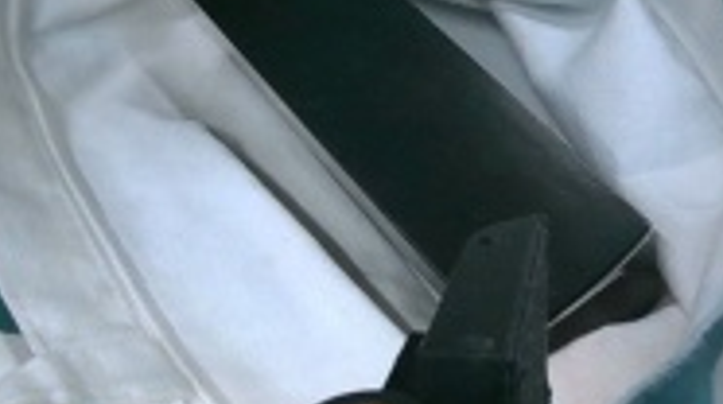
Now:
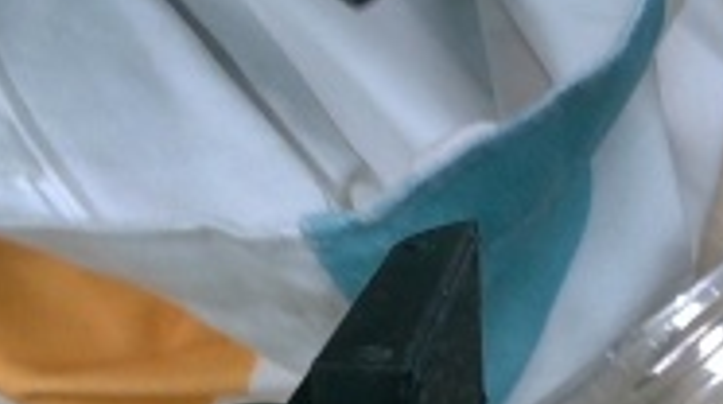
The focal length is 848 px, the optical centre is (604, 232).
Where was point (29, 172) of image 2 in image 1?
[184, 396]
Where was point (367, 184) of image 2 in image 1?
hidden
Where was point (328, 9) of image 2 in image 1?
hidden
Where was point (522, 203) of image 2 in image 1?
out of view
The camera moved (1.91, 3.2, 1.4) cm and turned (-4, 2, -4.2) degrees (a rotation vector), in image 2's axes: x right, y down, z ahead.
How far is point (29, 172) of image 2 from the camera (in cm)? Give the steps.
Same point in image 1: (184, 396)
Lens distortion: small
Corrected for the turn = (184, 396) rotated by (4, -2, 4.2) degrees = (142, 305)
Parallax in y = 305 − 172 = 133 px
Pixels from centre = 305 − 232 = 73 px
Depth = (focal length × move down − pixels from centre × move ahead) / parallax = (848 × 3.2 − 73 × 1.4) / 133 = (2713.6 − 102.2) / 133 = 2611.4 / 133 = 19.6 cm
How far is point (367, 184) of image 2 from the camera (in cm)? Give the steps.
Same point in image 1: hidden, so can't triangulate
Depth by eye ≈ 22.9 cm
